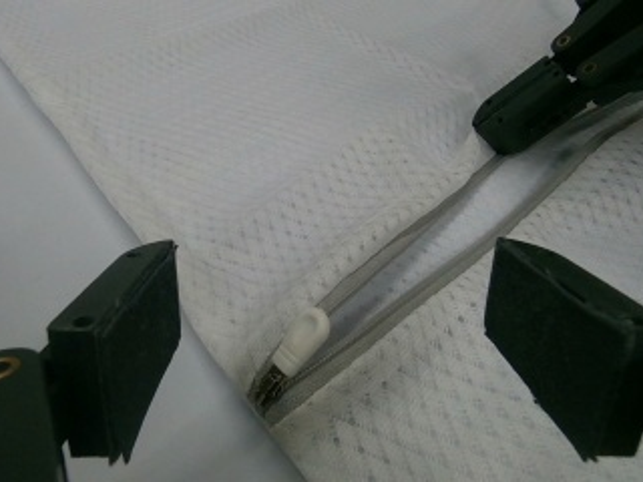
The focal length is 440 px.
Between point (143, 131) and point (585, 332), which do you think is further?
point (143, 131)

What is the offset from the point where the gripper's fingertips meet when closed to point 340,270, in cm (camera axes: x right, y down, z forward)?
(0.6, 0.3, 5.1)

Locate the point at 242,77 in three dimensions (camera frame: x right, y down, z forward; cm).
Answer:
(-4.6, -9.5, 24.9)

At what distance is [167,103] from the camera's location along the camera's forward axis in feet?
0.749

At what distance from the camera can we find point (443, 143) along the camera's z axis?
0.219 meters

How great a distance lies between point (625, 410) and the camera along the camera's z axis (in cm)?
7.0

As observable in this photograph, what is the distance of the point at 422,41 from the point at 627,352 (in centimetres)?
26.5

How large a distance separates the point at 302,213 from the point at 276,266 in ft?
0.094

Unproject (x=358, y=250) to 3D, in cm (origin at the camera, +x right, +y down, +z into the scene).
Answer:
(1.4, 0.4, 17.2)

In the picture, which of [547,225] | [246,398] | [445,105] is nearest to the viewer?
[246,398]

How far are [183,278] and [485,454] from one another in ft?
0.371

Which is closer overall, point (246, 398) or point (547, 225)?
point (246, 398)

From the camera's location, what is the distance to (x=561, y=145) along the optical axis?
0.223 m

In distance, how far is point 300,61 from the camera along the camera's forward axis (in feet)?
0.865

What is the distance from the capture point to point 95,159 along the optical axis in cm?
19.7

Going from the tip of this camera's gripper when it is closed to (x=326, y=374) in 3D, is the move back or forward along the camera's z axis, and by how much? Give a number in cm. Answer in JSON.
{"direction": "forward", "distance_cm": 2.5}

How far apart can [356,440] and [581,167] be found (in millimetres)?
163

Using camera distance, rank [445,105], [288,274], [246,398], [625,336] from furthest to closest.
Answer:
[445,105]
[288,274]
[246,398]
[625,336]

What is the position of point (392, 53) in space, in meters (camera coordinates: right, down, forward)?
(0.044, -0.117, 0.275)

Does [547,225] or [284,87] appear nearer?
[547,225]

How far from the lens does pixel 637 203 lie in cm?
19.4

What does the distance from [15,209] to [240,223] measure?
9.7 cm

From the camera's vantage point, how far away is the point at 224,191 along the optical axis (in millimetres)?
188

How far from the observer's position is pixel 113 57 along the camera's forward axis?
0.257 metres

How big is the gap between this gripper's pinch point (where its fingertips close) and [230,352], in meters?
0.051

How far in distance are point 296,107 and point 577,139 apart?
0.467ft

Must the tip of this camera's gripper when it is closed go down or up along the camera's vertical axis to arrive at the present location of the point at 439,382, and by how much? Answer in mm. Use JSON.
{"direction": "down", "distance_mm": 37}
